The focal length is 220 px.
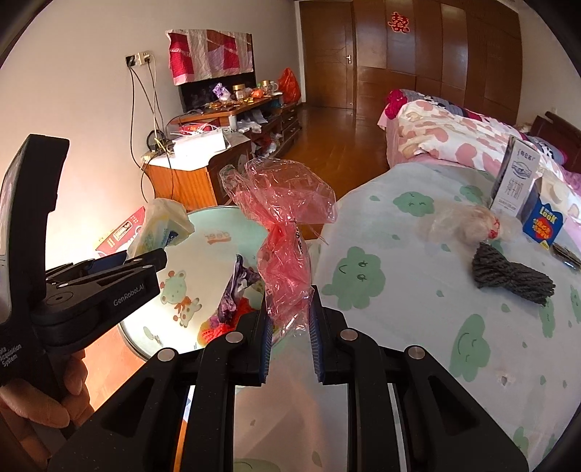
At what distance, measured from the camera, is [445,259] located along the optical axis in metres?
0.189

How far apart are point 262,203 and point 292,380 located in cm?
12.0

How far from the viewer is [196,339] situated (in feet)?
1.152

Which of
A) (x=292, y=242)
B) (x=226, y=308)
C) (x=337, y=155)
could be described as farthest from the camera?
(x=337, y=155)

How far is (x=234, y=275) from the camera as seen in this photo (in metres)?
0.323

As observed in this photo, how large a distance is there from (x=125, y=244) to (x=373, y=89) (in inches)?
132.34

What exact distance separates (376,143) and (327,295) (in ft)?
7.638

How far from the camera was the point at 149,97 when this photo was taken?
2.980ft

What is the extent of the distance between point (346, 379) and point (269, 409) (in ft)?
0.390

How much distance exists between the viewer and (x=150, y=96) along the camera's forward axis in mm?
911

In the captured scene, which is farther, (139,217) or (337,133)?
(337,133)

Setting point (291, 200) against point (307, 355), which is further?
point (307, 355)

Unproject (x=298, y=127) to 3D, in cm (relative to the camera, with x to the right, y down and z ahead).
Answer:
(11.4, -114.2, 210.8)

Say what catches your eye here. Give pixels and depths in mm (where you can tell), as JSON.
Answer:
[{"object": "crinkled red plastic bag", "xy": [283, 217], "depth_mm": 118}, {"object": "clear bag", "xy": [468, 225]}, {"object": "cloud-print cloth", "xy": [417, 290], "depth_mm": 168}]

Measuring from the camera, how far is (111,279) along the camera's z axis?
93mm

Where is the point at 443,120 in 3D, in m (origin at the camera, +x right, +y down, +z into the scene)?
(0.733, -0.553, 0.756)

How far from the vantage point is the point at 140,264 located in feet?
0.413

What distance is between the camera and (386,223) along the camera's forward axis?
0.749ft
